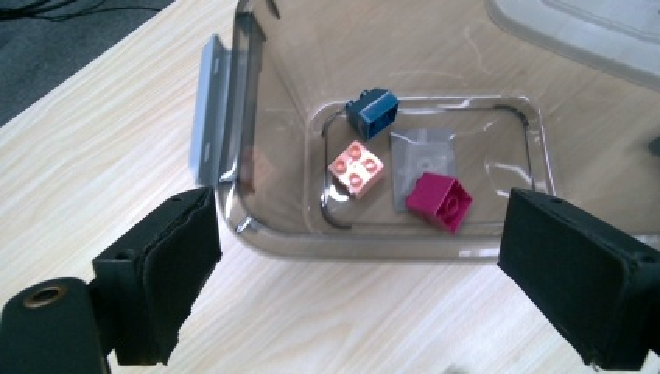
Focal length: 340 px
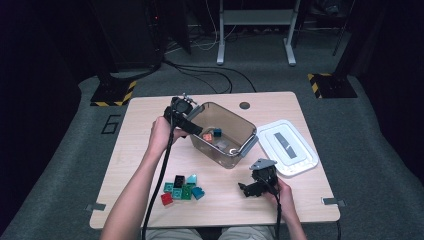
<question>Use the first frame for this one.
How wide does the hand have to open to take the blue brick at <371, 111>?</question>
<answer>I'd put it at 1.6 inches.</answer>
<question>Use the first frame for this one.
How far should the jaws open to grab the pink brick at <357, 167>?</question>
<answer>That'd be about 1.3 inches.</answer>
